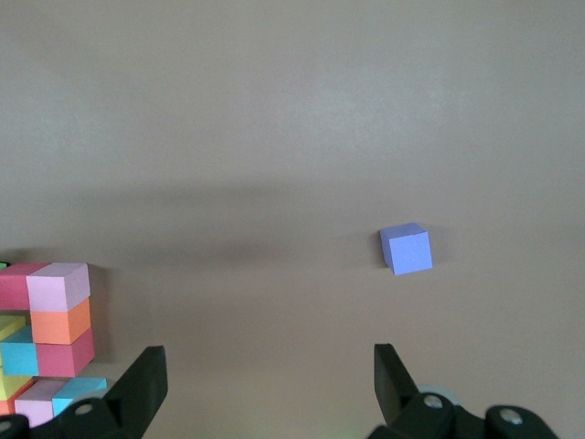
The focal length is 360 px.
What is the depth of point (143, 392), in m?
0.127
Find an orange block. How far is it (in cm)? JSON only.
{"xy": [61, 326], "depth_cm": 56.5}
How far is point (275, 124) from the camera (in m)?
0.558
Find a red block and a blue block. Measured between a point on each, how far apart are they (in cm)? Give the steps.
Red block: pixel (13, 276), depth: about 54.9 cm
Blue block: pixel (405, 242), depth: about 52.9 cm
Offset across the image: about 60.9 cm
Depth offset = 54.9 - 52.9 = 2.0 cm
Straight-line distance = sqrt(offset across the image^2 + depth offset^2) = sqrt(60.9^2 + 2.0^2) = 60.9 cm
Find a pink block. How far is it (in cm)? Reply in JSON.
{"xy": [59, 360], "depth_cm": 58.1}
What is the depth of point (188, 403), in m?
0.660
